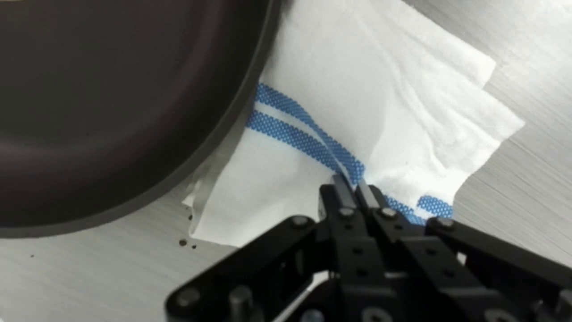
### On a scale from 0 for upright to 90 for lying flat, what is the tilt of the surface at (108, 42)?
88°

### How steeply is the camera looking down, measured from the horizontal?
69°

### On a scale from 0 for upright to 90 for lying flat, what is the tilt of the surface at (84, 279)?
90°

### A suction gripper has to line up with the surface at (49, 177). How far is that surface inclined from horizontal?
66°

